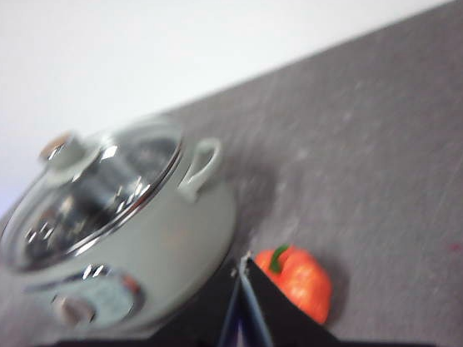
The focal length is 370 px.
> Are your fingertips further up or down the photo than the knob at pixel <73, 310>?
Up
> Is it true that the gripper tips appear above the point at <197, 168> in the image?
No
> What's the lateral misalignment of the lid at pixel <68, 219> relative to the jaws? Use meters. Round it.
0.22 meters to the left
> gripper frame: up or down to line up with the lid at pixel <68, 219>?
Down
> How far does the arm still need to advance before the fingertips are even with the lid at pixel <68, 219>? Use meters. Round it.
About 0.33 meters
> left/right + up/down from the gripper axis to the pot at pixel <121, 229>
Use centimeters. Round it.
10 centimeters to the left and 7 centimeters down
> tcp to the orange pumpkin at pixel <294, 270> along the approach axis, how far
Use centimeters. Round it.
About 15 centimeters
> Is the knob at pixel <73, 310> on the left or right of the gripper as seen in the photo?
Left
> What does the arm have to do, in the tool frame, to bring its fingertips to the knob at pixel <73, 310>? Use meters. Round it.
0.15 meters to the left, 0.15 meters down and 0.17 meters forward
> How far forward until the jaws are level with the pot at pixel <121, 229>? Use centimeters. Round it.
About 18 centimeters
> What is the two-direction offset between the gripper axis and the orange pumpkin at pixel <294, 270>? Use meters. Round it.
0.05 meters to the right and 0.10 meters down
